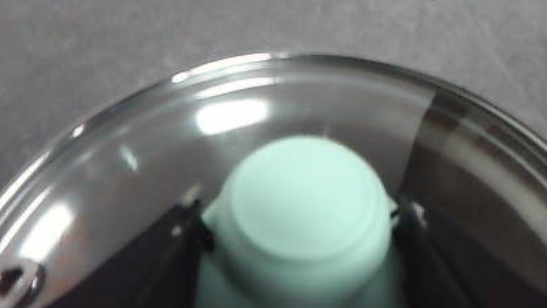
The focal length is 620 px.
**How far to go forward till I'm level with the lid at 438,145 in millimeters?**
59

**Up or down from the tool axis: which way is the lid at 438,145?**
down

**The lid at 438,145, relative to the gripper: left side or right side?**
right

